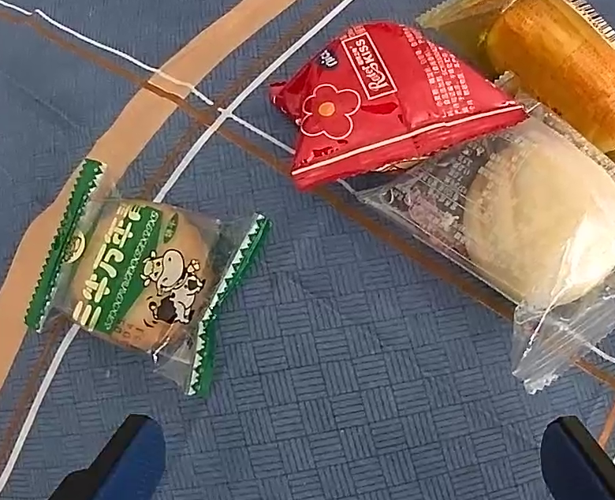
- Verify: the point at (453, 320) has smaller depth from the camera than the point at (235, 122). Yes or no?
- Yes.
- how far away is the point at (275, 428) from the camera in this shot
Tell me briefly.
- 15.1 centimeters.
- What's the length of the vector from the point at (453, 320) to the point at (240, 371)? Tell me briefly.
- About 7.5 centimeters apart.
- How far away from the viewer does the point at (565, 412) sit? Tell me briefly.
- Estimated at 14.5 centimeters.
